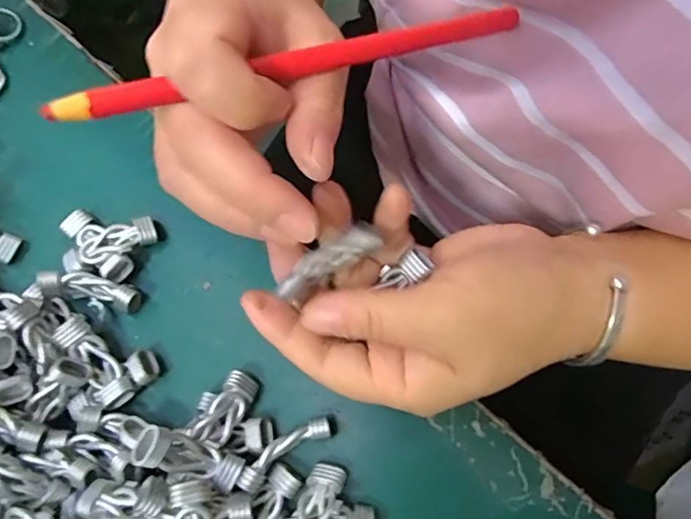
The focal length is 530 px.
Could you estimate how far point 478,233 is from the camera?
22.5cm

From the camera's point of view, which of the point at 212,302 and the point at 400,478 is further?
the point at 212,302

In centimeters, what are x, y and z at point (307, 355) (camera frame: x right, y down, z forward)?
(-1.5, 3.7, 20.5)

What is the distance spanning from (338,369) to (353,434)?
0.05 meters

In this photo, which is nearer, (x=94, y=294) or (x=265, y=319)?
(x=265, y=319)

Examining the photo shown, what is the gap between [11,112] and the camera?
0.977ft

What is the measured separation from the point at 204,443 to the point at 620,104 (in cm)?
20.7

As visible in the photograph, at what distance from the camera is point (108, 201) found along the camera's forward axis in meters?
0.28

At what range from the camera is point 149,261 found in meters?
0.27

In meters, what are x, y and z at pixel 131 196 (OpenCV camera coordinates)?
(-0.114, -0.033, 0.284)

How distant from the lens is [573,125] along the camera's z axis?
21.2 cm

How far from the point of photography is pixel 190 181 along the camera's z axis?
180 millimetres

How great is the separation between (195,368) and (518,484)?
154 mm

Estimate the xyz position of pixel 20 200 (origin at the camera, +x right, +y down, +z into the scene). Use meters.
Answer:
(-0.174, -0.032, 0.286)

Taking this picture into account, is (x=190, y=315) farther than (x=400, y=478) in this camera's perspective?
Yes

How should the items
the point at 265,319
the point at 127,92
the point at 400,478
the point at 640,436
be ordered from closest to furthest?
the point at 127,92 < the point at 265,319 < the point at 400,478 < the point at 640,436

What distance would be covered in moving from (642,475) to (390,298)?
0.29 metres

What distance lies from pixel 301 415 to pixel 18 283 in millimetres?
162

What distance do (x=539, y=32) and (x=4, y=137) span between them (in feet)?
0.91

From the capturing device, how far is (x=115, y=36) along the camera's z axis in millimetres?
1120

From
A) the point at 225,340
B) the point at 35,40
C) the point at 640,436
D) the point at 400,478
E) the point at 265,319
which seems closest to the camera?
the point at 265,319

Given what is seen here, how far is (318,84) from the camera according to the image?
0.611 ft

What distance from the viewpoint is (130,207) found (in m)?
0.28
